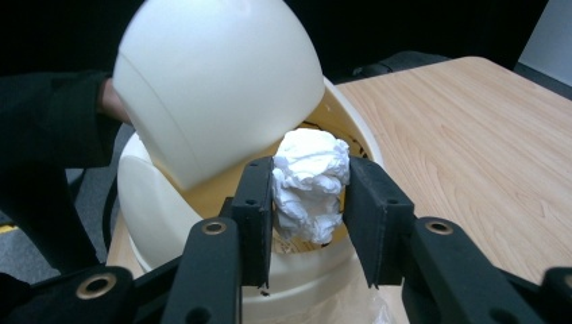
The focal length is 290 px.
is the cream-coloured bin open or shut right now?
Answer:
the bin is open, with its lid tilted up.
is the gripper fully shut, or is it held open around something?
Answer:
it's held partly open, with its jaws around a crumpled white wad.
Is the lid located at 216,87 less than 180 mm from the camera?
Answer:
Yes
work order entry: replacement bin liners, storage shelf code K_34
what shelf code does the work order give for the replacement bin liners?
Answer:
the shelf code given is K_34.
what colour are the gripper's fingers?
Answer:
the gripper's fingers are black.
